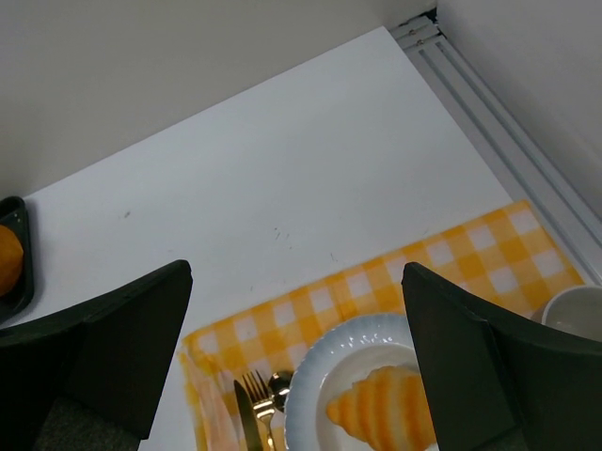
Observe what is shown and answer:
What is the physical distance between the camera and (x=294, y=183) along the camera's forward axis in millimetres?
543

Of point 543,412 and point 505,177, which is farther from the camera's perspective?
point 505,177

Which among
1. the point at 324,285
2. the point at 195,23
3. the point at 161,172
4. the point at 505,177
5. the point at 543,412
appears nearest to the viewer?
the point at 543,412

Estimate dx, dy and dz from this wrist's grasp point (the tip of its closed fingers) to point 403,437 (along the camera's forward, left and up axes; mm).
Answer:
(175, -90, -171)

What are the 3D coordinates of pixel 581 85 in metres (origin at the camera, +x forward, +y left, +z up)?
(0.406, -0.303, 0.153)

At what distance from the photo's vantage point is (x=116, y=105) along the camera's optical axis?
58.9 centimetres

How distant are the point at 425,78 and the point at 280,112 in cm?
23.9

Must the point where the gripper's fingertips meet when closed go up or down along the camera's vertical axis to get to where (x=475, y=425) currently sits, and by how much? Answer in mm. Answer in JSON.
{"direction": "down", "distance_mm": 26}

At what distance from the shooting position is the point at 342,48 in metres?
0.634

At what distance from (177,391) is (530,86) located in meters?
0.605

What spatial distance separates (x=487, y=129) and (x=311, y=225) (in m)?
0.287

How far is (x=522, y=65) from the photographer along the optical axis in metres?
0.483

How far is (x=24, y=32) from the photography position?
18.05 inches

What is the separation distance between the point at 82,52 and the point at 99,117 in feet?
0.387

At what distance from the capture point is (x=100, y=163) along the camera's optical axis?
2.199 feet

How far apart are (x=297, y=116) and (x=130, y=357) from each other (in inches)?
21.08

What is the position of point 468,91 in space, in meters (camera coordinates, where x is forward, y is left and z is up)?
(0.558, -0.243, 0.200)

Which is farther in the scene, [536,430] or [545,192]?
[545,192]

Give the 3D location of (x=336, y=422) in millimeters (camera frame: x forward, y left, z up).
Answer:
(371, -27, -202)

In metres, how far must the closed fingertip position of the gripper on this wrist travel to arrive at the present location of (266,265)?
0.357

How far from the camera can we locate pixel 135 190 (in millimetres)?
620

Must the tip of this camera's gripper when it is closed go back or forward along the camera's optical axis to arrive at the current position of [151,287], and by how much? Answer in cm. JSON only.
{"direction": "back", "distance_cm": 3.2}

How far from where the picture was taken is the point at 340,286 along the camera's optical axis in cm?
44.2

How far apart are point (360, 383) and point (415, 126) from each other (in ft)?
1.174

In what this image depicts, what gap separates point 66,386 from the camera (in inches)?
3.04

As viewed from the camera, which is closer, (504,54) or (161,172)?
(504,54)

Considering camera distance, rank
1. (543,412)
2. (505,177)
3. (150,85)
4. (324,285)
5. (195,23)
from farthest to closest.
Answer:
(150,85) → (195,23) → (505,177) → (324,285) → (543,412)
